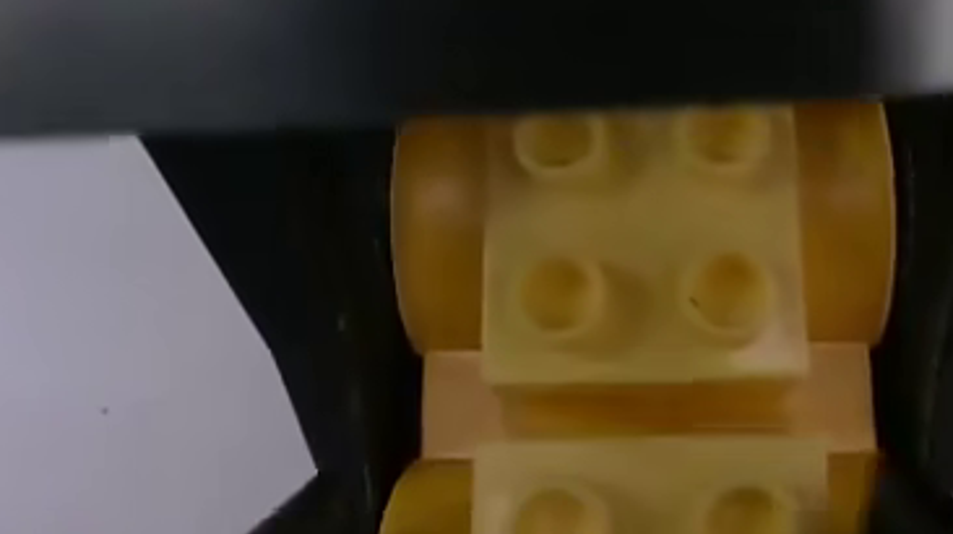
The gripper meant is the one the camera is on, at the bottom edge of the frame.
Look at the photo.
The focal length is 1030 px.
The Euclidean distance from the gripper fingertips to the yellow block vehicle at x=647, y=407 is 1.1 cm.
